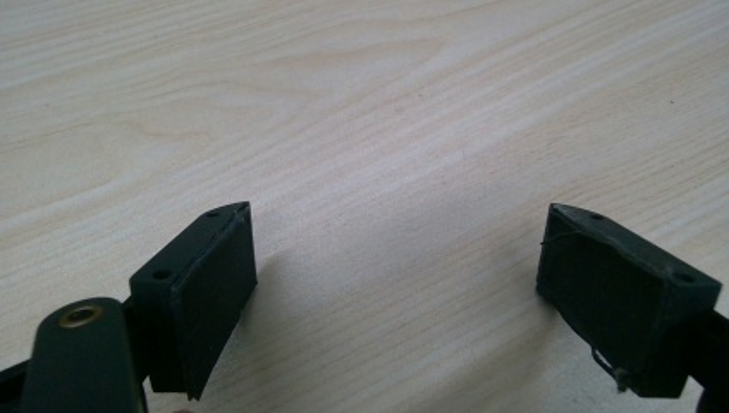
**Question:** How much distance lies between point (x=592, y=45) and point (x=147, y=49), point to point? (in centimeters) Number only.
**Answer:** 18.2

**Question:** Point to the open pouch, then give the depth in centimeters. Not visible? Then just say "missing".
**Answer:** missing

**Question:** What distance is point (x=563, y=152) from the camera at? (in centimeters) Number only.
**Answer:** 12.5

